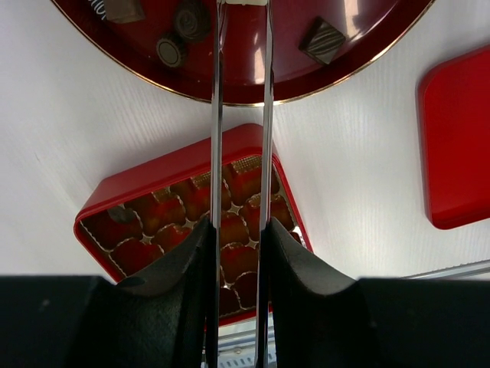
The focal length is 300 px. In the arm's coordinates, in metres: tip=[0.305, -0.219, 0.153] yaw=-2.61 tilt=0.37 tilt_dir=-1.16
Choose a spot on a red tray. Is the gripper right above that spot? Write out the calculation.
Red tray: at (455, 88)
Where the gripper would land: (234, 152)
Offset right in the picture ≈ 0.193 m
Offset up in the picture ≈ 0.038 m
Picture right, in the arm's axes = (cos(yaw), sin(yaw)) = (cos(-2.61), sin(-2.61)) = (-0.862, -0.507)
Picture up, in the arm's axes = (-sin(yaw), cos(yaw)) = (0.507, -0.862)
Move = offset right * picture right + offset up * picture up = 0.193 * (-0.862, -0.507) + 0.038 * (0.507, -0.862) = (-0.147, -0.131) m
Target = tip + move = (0.305, -0.219) + (-0.147, -0.131) = (0.158, -0.350) m
Length of the move = sqrt((-0.147)^2 + (-0.131)^2) = 0.197 m
Lined up (within 0.02 m)? 0.197 >= 0.02, so no
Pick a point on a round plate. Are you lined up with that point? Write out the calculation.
Round plate: at (373, 24)
Where the gripper would land: (234, 152)
Offset right in the picture ≈ 0.108 m
Offset up in the picture ≈ 0.085 m
Picture right, in the arm's axes = (cos(yaw), sin(yaw)) = (cos(-2.61), sin(-2.61)) = (-0.862, -0.507)
Picture up, in the arm's axes = (-sin(yaw), cos(yaw)) = (0.507, -0.862)
Move = offset right * picture right + offset up * picture up = 0.108 * (-0.862, -0.507) + 0.085 * (0.507, -0.862) = (-0.050, -0.128) m
Target = tip + move = (0.305, -0.219) + (-0.050, -0.128) = (0.255, -0.347) m
Length of the move = sqrt((-0.050)^2 + (-0.128)^2) = 0.137 m
Lined up (within 0.02 m)? 0.137 >= 0.02, so no
